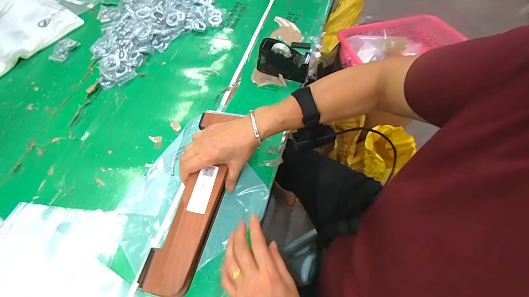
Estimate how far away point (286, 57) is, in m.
0.520
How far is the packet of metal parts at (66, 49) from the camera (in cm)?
59.3
